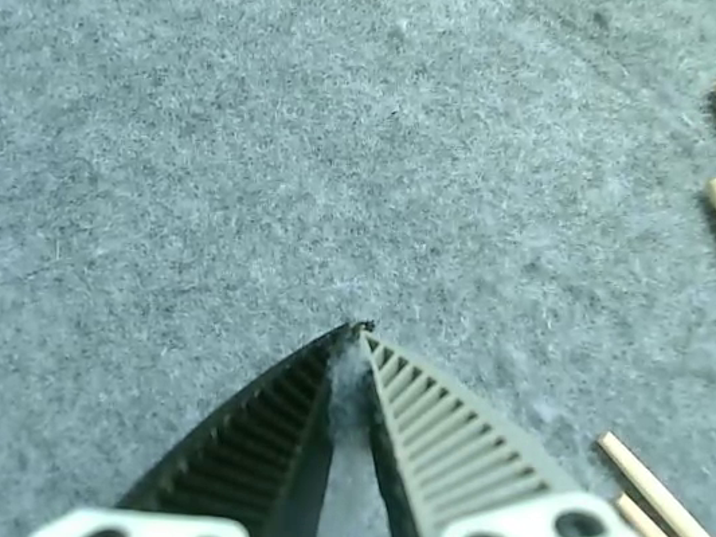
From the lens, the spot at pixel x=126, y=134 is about 0.190 meters away.
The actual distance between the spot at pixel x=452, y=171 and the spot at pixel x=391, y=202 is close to 0.020 meters.
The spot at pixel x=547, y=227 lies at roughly 0.171 meters from the camera.
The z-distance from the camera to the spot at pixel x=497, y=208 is 0.174 meters.
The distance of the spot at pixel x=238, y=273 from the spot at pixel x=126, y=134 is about 0.057 meters.
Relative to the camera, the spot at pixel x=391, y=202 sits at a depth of 0.177 meters.
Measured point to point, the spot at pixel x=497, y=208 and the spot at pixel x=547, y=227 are 0.015 meters apart.
